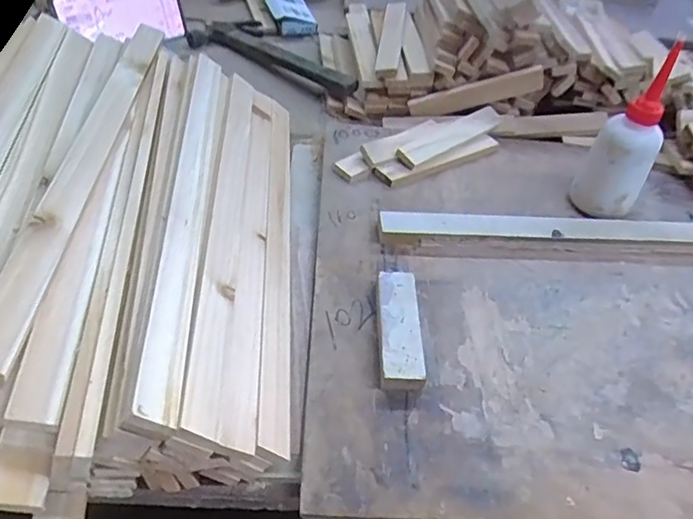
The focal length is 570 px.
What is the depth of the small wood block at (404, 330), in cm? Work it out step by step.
Edges: (397, 271), (404, 390)
Real size ~ 9.3 cm
Apparent size = sqrt((404 - 397)**2 + (390 - 271)**2) = 119 px
Depth = focal length * real size / apparent size = 570 * 9.3 / 119 = 44.5 cm
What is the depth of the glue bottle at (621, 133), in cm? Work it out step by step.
Edges: (682, 40), (586, 216)
Real size ~ 19.0 cm
Apparent size = sqrt((682 - 586)**2 + (216 - 40)**2) = 200 px
Depth = focal length * real size / apparent size = 570 * 19.0 / 200 = 54.1 cm
